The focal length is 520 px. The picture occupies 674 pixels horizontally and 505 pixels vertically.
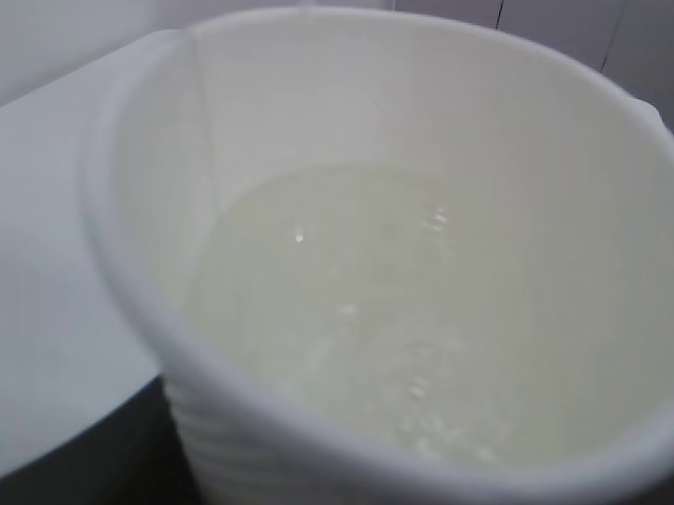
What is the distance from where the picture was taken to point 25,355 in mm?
255

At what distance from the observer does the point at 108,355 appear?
25.8 cm

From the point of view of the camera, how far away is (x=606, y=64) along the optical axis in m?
1.345

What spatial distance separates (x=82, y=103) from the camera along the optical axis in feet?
1.561

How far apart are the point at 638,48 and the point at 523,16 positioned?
29.3cm

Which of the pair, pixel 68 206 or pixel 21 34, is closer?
pixel 68 206

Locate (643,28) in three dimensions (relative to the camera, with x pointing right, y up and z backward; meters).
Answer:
(0.748, 0.504, -1.273)

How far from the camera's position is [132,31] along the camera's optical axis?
0.623 metres

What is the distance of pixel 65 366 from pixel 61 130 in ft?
0.836

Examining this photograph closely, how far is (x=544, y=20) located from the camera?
4.321 feet

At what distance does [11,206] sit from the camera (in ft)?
1.142

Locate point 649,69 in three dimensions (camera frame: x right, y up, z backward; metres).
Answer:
(0.786, 0.417, -1.316)

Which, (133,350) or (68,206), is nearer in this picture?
(133,350)

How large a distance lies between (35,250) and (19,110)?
0.682 feet

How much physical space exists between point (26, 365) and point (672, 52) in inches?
59.07

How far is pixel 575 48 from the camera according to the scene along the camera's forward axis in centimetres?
134.2

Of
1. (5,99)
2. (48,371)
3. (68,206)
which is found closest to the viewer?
(48,371)

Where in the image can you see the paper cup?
(127, 241)
